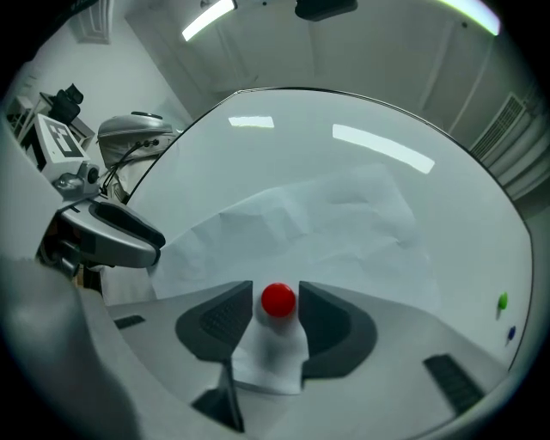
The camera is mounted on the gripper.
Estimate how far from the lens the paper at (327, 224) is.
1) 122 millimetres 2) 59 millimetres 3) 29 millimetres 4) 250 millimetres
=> 1
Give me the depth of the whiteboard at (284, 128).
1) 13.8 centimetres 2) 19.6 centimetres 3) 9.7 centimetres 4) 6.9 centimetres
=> 2
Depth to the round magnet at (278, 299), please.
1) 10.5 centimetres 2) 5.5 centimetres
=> 1
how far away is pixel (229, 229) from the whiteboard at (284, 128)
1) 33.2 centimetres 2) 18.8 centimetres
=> 2
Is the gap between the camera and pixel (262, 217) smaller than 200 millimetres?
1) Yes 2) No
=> 1
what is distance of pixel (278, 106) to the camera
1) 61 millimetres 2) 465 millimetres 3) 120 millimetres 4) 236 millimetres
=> 4
